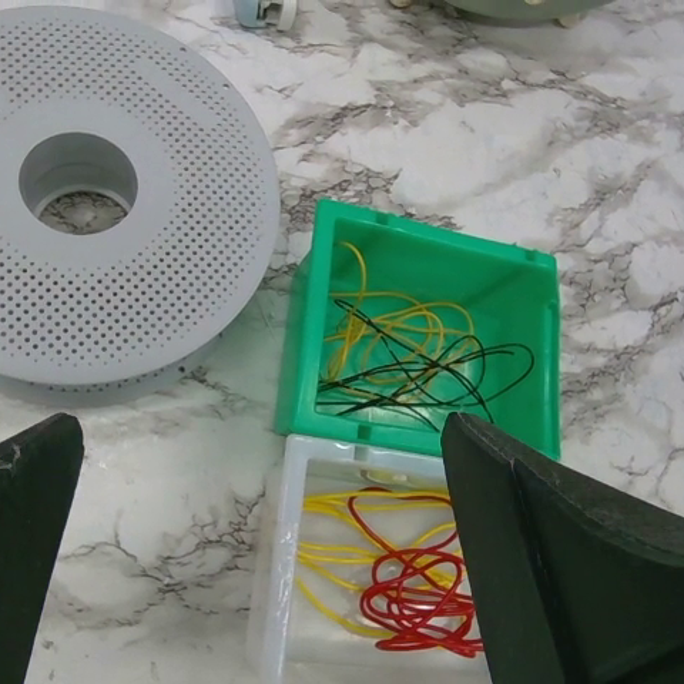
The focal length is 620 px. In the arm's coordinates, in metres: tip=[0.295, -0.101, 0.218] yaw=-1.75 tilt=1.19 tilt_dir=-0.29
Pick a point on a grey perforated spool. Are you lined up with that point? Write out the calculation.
Grey perforated spool: pixel (47, 103)
Where the gripper would land if it went straight down: (183, 491)
Gap right in the image ≈ -0.082 m
Gap up in the image ≈ 0.179 m
Image right, in the arm's axes = (cos(yaw), sin(yaw)) = (cos(-1.75), sin(-1.75)) = (-0.178, -0.984)
Image up, in the arm's axes = (-sin(yaw), cos(yaw)) = (0.984, -0.178)
Move = gap right × image right + gap up × image up = -0.082 × (-0.178, -0.984) + 0.179 × (0.984, -0.178) = (0.191, 0.049) m
New position = tip + move = (0.295, -0.101) + (0.191, 0.049) = (0.486, -0.052) m
Distance to move = √(0.191² + 0.049²) = 0.197 m
Lined up (within 0.02 m)? 0.197 ≥ 0.02, so no
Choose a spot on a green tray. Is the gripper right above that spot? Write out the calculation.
Green tray: pixel (429, 262)
Where the gripper would land if it went straight down: (183, 491)
Gap right in the image ≈ 0.125 m
Gap up in the image ≈ 0.122 m
Image right, in the arm's axes = (cos(yaw), sin(yaw)) = (cos(-1.75), sin(-1.75)) = (-0.178, -0.984)
Image up, in the arm's axes = (-sin(yaw), cos(yaw)) = (0.984, -0.178)
Move = gap right × image right + gap up × image up = 0.125 × (-0.178, -0.984) + 0.122 × (0.984, -0.178) = (0.098, -0.145) m
New position = tip + move = (0.295, -0.101) + (0.098, -0.145) = (0.393, -0.246) m
Distance to move = √(0.098² + (-0.145)²) = 0.175 m
Lined up (within 0.02 m)? 0.175 ≥ 0.02, so no
